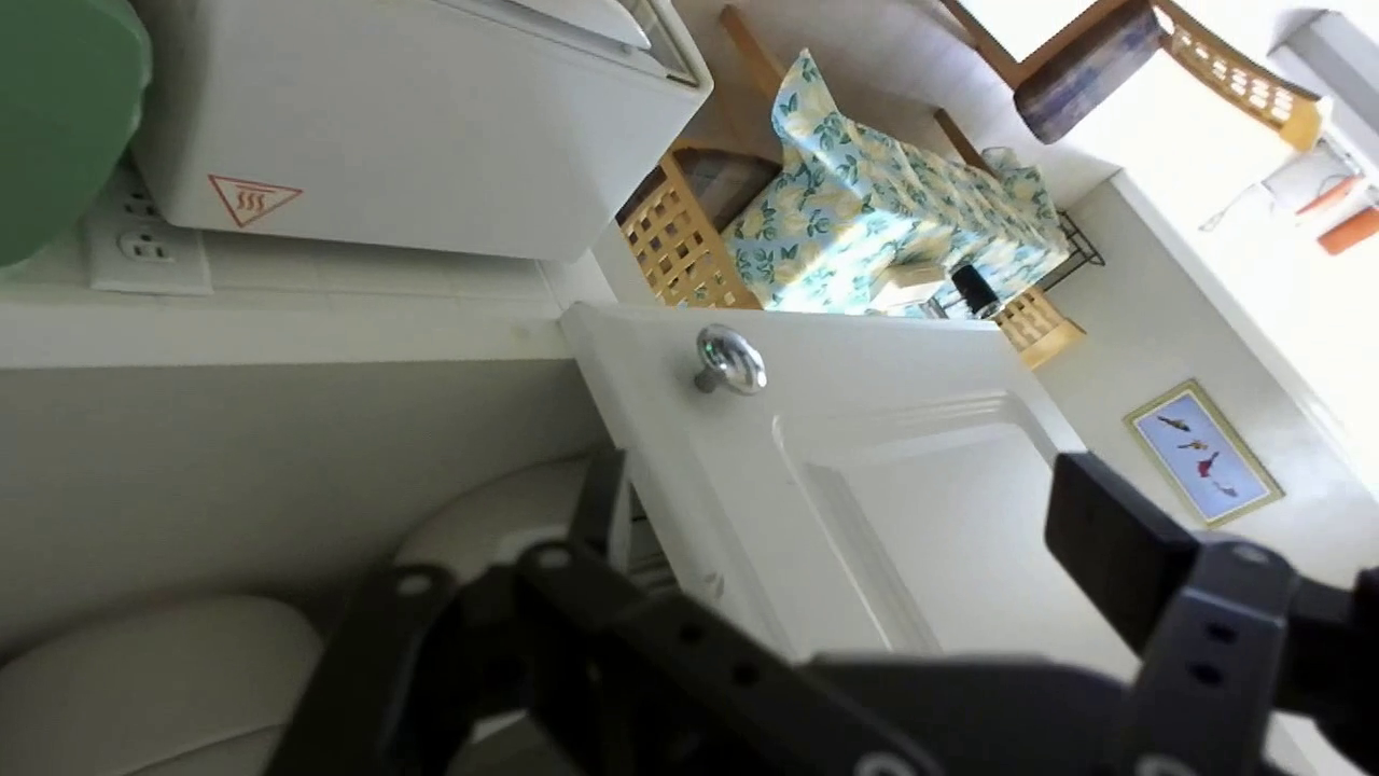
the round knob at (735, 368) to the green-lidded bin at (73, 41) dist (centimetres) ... 36
